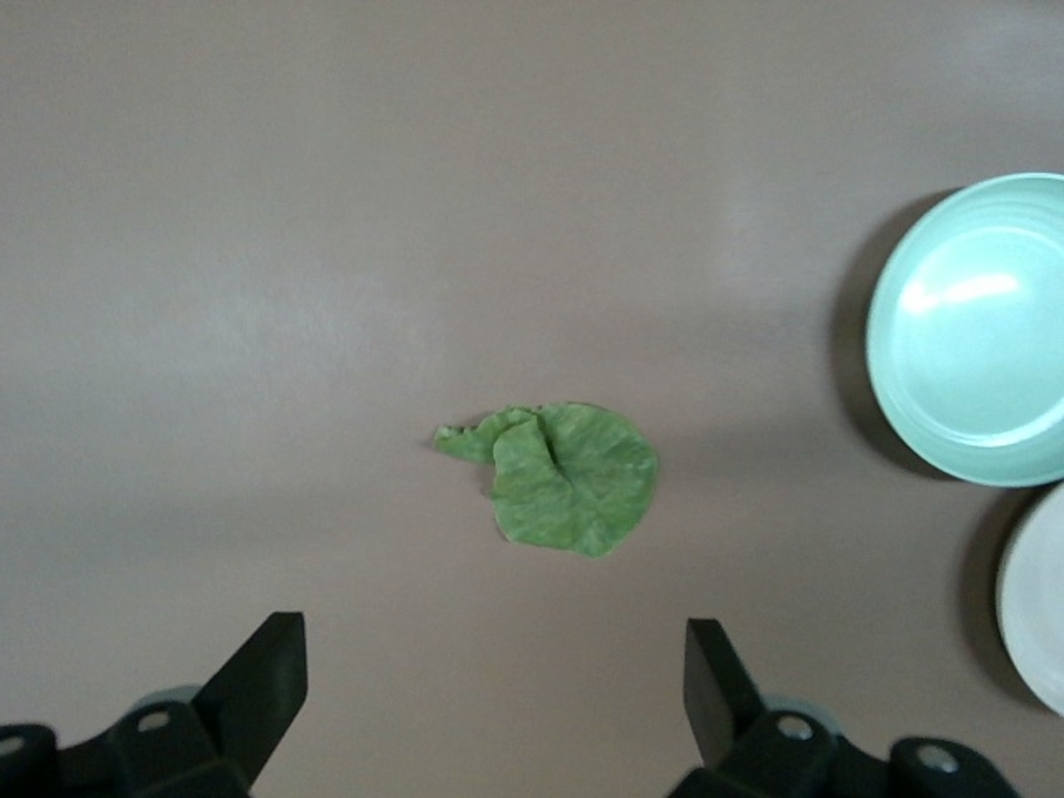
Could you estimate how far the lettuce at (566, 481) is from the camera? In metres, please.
roughly 0.429 metres
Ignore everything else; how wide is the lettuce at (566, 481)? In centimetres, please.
roughly 9.6 centimetres
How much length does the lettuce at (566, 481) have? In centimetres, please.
roughly 14.5 centimetres
